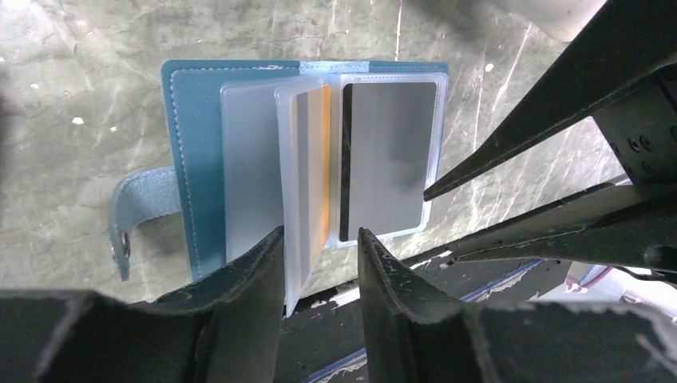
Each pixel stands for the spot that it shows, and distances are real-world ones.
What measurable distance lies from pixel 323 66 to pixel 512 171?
0.695 ft

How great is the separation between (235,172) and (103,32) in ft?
0.216

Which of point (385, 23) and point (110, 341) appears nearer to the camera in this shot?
point (110, 341)

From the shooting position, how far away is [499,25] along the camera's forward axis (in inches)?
8.88

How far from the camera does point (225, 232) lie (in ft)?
0.483

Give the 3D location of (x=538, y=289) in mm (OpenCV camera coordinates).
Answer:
(240, 114, 408)

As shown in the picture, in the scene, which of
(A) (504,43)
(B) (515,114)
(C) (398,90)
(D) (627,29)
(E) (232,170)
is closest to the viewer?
(D) (627,29)

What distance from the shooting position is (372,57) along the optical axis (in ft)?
0.596

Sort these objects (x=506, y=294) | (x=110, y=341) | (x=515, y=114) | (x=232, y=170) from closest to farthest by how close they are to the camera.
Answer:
(x=110, y=341), (x=515, y=114), (x=232, y=170), (x=506, y=294)

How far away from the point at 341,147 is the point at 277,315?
0.085 meters

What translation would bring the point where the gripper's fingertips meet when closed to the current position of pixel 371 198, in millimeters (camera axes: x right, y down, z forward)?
(25, -15, 41)

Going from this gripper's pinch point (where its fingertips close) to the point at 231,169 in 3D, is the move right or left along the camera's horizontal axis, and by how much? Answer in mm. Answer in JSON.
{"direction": "left", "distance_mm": 36}

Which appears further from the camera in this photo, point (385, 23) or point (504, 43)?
point (504, 43)

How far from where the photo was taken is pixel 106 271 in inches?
5.79

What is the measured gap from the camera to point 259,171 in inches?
5.48

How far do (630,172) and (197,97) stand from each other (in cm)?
17.6

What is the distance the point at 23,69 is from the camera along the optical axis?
0.112 m

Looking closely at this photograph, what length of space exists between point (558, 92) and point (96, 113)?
0.514 ft

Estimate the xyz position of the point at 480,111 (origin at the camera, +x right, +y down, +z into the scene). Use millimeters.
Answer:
(102, -59, 245)

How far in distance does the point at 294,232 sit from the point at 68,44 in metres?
0.103

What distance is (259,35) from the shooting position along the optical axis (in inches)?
5.82

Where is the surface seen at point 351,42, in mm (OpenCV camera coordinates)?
(7, -76, 172)

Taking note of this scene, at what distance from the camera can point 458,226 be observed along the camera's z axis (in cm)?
28.0

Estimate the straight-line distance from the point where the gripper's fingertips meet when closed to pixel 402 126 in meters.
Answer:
0.073

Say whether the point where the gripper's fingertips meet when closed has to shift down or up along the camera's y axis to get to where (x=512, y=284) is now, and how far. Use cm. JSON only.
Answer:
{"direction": "down", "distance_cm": 7.8}

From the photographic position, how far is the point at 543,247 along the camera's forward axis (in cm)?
12.2

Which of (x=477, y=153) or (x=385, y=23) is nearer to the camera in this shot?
(x=477, y=153)
